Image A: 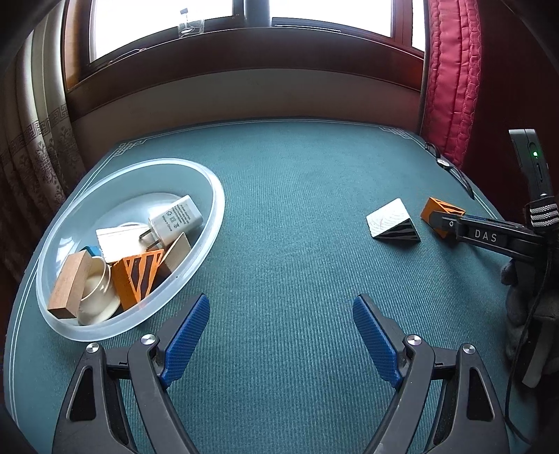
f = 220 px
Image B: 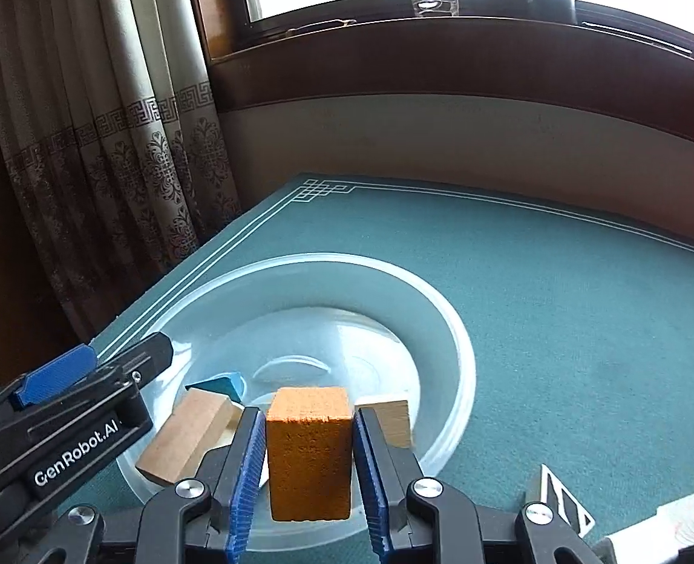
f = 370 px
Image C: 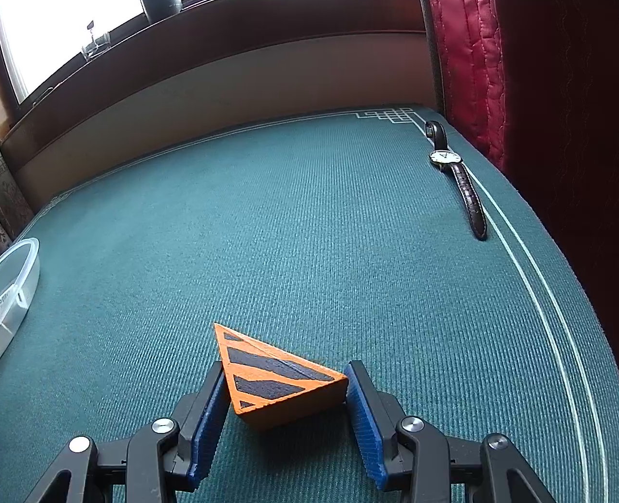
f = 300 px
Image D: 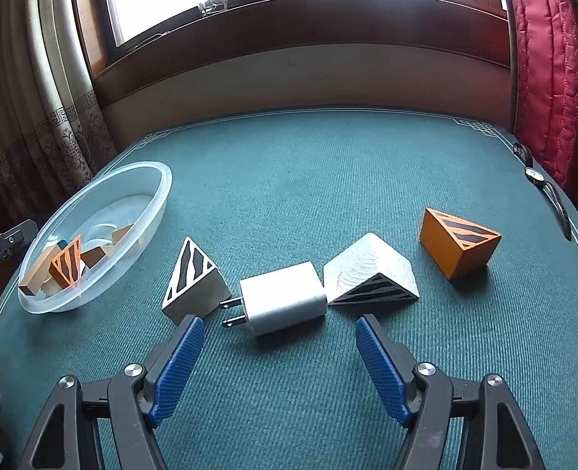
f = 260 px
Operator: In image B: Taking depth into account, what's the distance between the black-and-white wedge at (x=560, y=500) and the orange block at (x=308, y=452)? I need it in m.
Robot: 0.117 meters
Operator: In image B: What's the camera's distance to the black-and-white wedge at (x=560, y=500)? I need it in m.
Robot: 0.122 meters
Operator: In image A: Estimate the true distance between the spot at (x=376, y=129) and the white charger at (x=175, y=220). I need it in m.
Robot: 0.461 meters
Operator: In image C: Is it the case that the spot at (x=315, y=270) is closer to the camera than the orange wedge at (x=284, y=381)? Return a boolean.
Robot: false
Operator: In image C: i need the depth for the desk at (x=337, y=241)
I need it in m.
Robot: 0.189 meters
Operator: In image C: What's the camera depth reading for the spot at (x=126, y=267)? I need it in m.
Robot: 0.212 meters
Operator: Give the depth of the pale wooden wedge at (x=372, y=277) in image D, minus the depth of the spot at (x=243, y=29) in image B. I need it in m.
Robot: -0.476 meters
